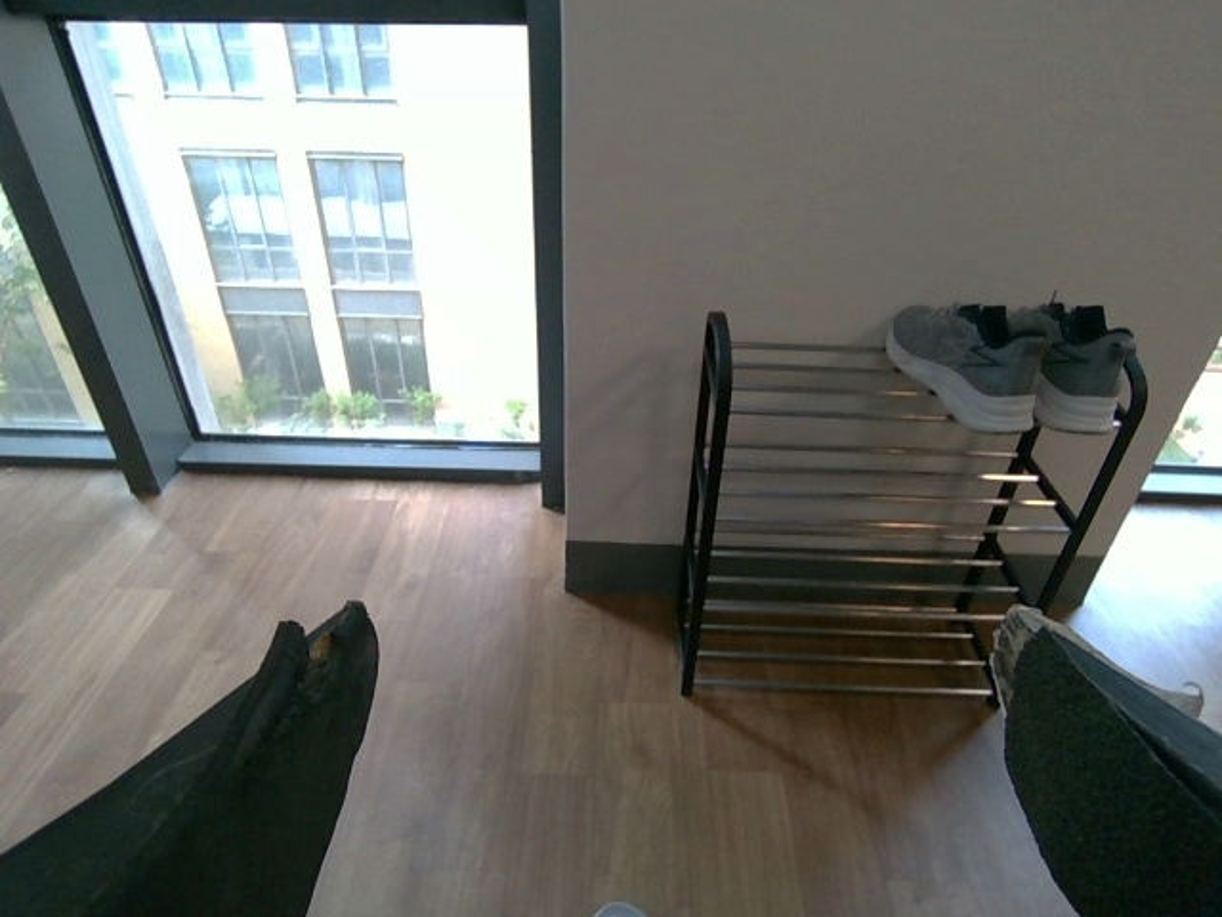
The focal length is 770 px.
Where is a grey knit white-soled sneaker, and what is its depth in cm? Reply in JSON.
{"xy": [978, 362], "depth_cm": 80.2}
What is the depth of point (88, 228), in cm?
133.4
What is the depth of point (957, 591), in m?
1.173
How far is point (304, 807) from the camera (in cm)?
8.1
